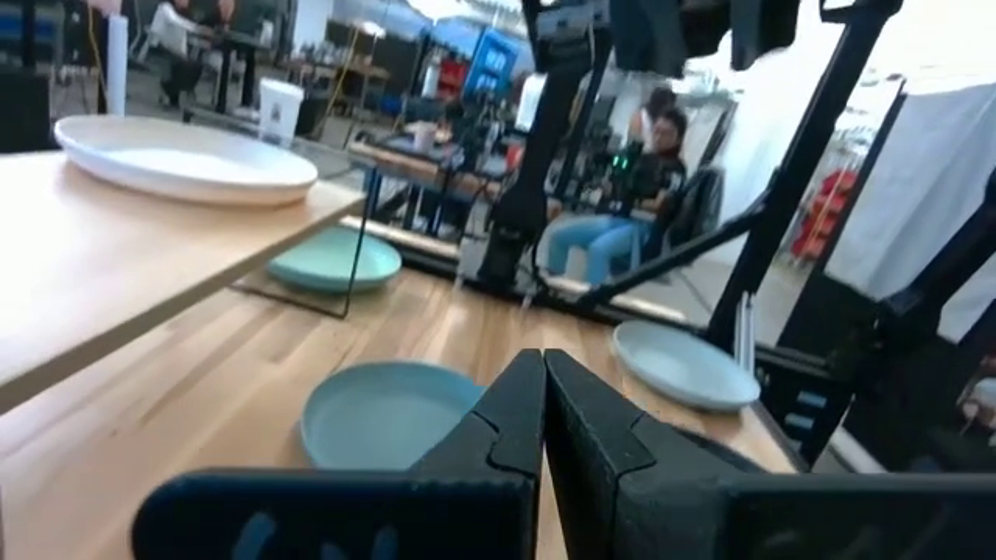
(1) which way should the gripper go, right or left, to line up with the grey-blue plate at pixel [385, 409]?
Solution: left
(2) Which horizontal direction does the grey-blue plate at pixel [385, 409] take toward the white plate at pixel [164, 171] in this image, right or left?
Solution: left
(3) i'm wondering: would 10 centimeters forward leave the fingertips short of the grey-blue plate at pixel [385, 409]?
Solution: yes
